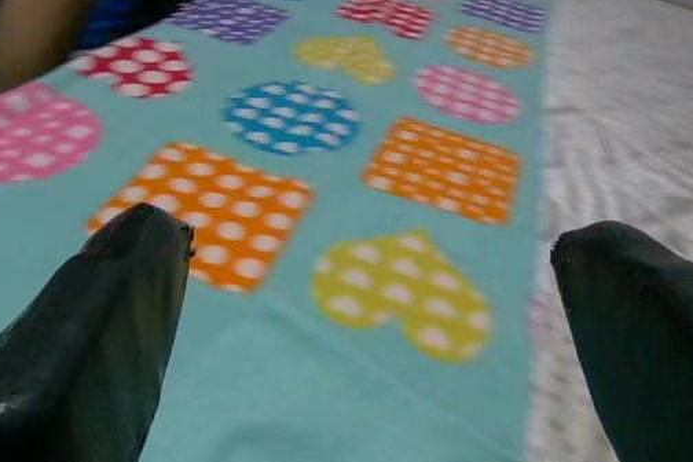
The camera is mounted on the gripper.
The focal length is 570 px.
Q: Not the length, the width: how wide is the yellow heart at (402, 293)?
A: 12.6 centimeters.
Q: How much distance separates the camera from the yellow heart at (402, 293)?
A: 40.1 centimeters.
